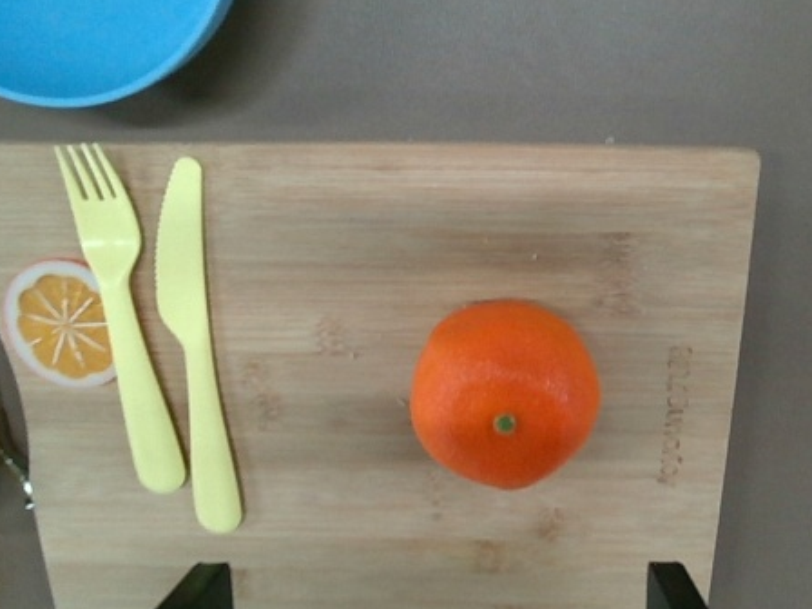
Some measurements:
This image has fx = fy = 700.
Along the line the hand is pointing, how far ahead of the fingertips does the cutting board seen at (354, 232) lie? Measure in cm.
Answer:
13.7
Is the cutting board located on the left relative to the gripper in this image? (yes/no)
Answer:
yes
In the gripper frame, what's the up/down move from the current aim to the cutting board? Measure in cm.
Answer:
up by 8.4
